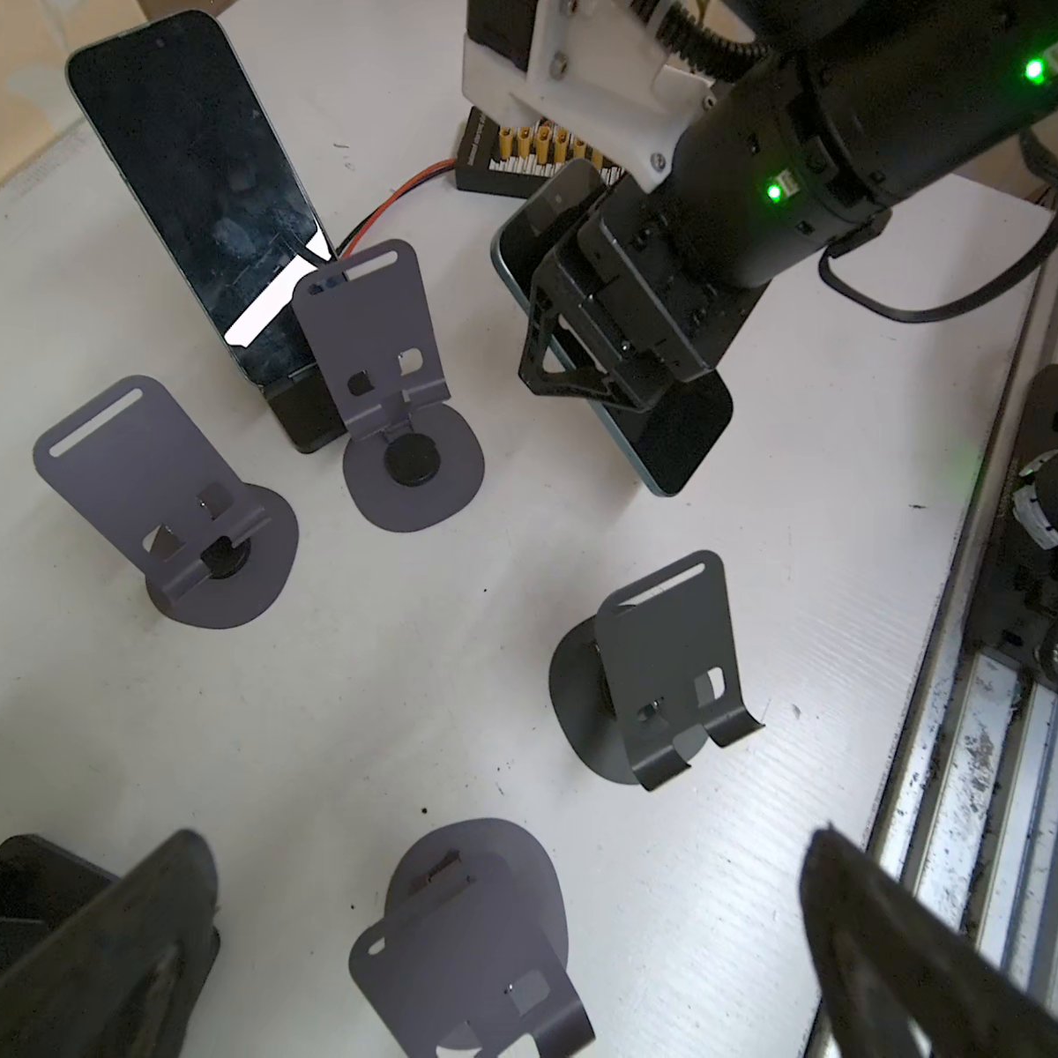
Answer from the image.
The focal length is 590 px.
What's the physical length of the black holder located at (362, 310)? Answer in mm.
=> Around 144 mm, longest side.
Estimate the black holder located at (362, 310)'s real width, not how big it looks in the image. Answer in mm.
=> Looks like 58 mm.
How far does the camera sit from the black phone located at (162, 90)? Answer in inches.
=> Depth: 10.3 in.
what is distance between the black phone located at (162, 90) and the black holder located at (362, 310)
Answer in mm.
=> 125 mm
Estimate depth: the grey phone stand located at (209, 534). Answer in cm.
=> Approximately 28.5 cm.
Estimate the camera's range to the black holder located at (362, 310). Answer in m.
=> That's 0.270 m.
